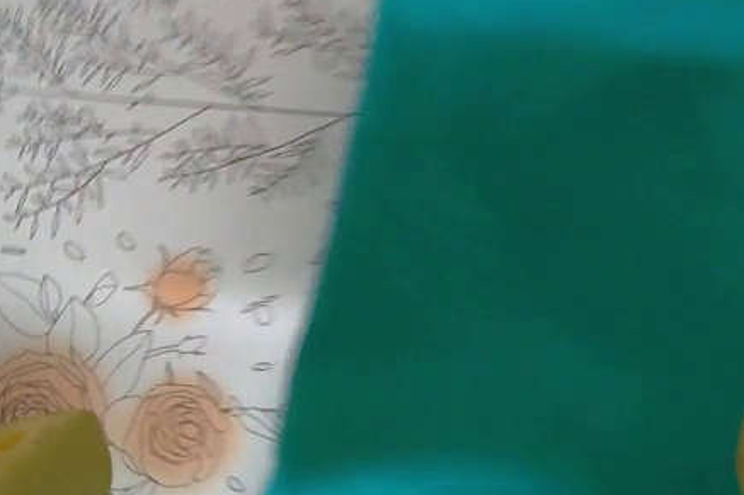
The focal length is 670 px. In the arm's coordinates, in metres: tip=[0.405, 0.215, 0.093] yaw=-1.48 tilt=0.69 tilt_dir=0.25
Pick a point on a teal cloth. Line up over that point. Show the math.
Teal cloth: pixel (646, 203)
Where the gripper would land: (448, 409)
Error right in the picture ≈ 0.045 m
Error up in the picture ≈ 0.043 m
Picture right, in the arm's axes = (cos(yaw), sin(yaw)) = (cos(-1.48), sin(-1.48)) = (0.091, -0.996)
Picture up, in the arm's axes = (-sin(yaw), cos(yaw)) = (0.996, 0.091)
Move = error right × picture right + error up × picture up = 0.045 × (0.091, -0.996) + 0.043 × (0.996, 0.091) = (0.047, -0.041) m
Target = tip + move = (0.405, 0.215) + (0.047, -0.041) = (0.452, 0.174) m
Distance to move = √(0.047² + (-0.041)²) = 0.062 m
Lined up before moving (within 0.02 m)? 0.062 ≥ 0.02, so no
